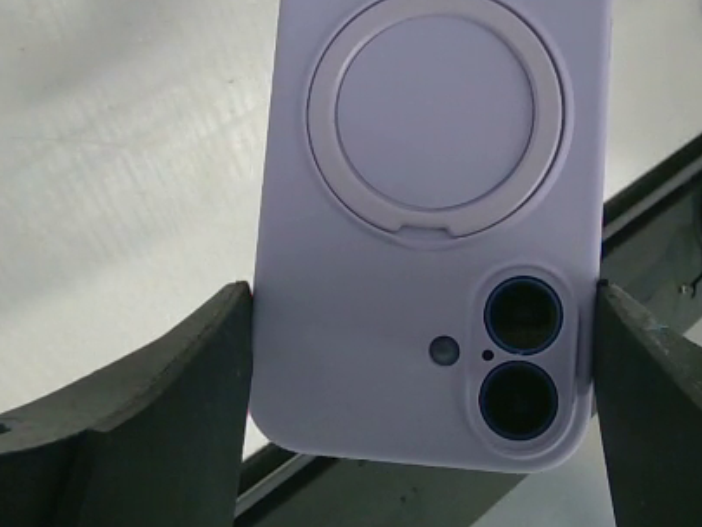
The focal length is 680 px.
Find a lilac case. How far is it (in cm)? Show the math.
Pixel: (435, 162)
Edge pixels: (271, 121), (603, 142)
Span in pixels = sqrt((603 - 271)^2 + (142 - 121)^2) = 333 px
Real span ≈ 7.3 cm
Depth = focal length * real span / span in pixels = 680 * 7.3 / 333 = 14.9 cm
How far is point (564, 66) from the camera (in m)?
0.146
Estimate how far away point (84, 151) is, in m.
0.225
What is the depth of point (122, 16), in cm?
21.9
